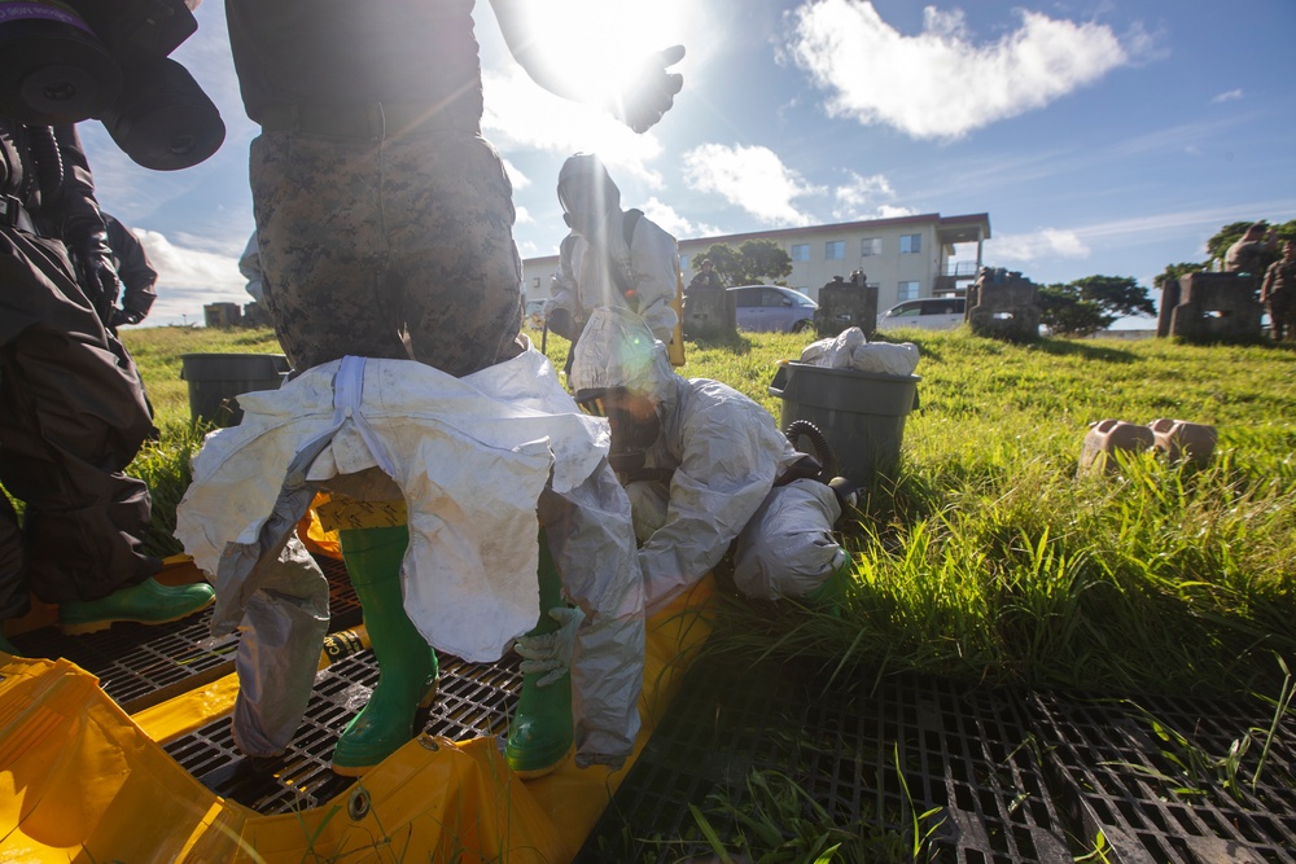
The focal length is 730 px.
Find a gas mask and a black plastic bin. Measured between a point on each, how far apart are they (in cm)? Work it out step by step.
Gas mask: at (625, 424), depth ≈ 196.5 cm
Black plastic bin: at (850, 413), depth ≈ 248.7 cm
Offset in the image plane ≈ 75.2 cm
Depth offset = 248.7 − 196.5 = 52.2 cm
Distance = √(offset in the image plane² + depth offset²) = √(75.2² + 52.2²) = 91.5 cm
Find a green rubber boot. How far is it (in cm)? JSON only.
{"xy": [388, 649], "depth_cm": 123.1}
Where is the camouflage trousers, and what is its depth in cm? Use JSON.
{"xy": [388, 249], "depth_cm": 107.8}
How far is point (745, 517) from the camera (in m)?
1.665
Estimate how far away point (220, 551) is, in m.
0.954
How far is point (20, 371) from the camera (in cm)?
152.6
